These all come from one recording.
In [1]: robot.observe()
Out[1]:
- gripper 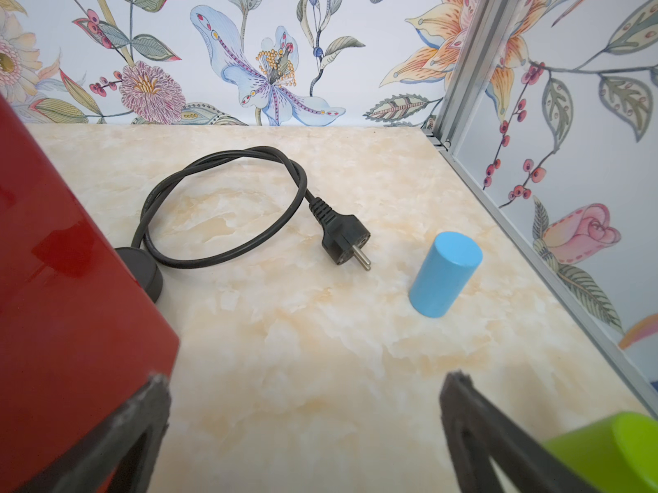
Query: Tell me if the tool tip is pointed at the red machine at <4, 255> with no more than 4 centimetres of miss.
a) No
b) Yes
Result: a) No
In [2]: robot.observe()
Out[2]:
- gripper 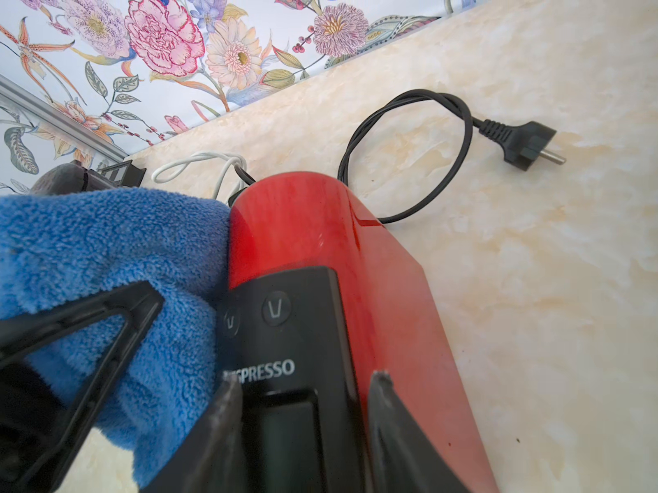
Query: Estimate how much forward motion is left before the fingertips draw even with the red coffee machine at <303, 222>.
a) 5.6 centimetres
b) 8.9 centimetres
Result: a) 5.6 centimetres
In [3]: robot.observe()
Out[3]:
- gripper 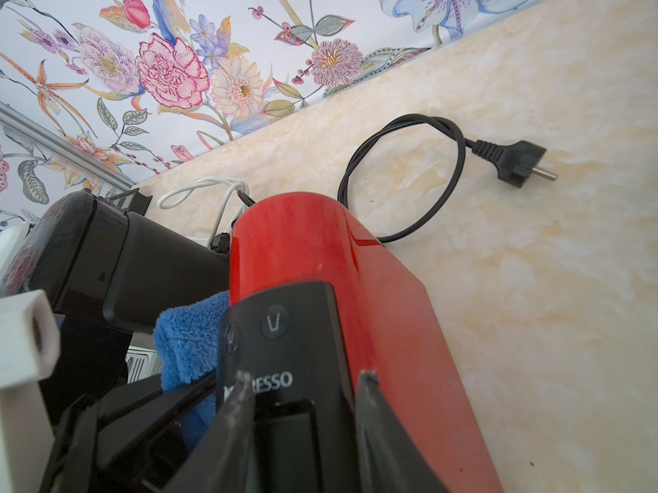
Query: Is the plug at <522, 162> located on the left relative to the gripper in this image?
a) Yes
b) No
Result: b) No
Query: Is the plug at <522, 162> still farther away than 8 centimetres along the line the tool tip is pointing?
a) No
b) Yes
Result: b) Yes
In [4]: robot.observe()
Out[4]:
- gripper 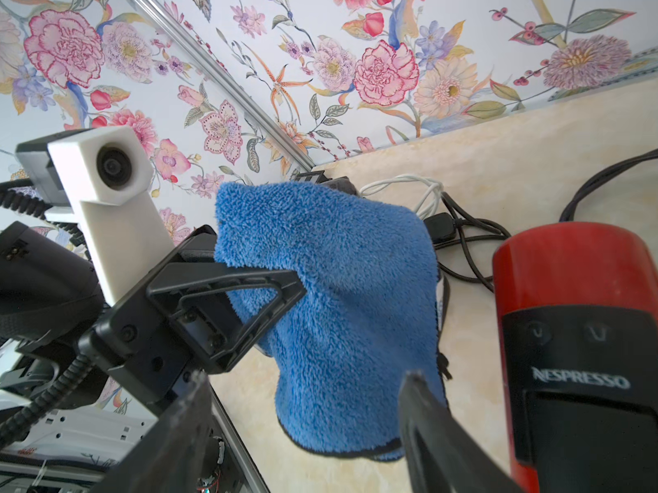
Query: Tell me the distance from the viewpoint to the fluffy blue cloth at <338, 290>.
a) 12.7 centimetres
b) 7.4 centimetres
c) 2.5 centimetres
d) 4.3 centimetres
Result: a) 12.7 centimetres
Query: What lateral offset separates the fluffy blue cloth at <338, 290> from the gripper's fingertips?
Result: 1.5 centimetres to the right
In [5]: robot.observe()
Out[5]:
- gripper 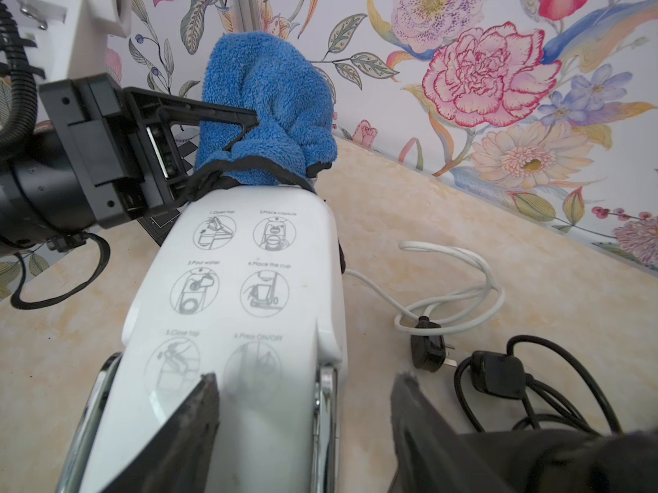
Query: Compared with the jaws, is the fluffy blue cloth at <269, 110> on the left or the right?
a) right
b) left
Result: b) left
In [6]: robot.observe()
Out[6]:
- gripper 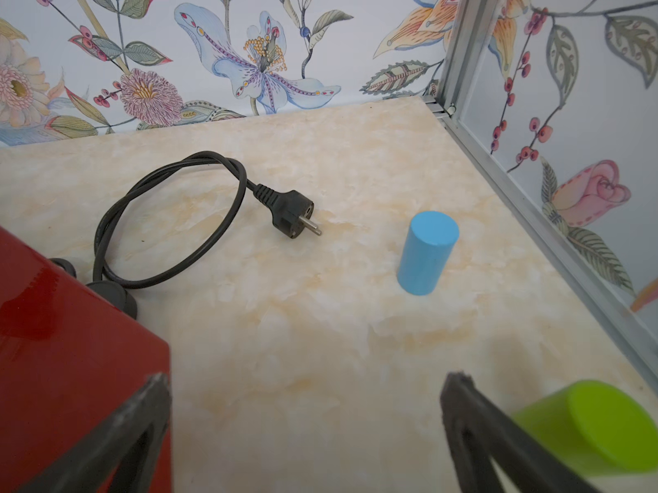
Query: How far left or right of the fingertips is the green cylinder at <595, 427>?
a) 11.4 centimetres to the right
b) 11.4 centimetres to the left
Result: a) 11.4 centimetres to the right
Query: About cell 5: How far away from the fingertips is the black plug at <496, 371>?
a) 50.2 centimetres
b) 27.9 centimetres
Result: b) 27.9 centimetres
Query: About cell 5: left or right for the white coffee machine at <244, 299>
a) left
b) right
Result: a) left
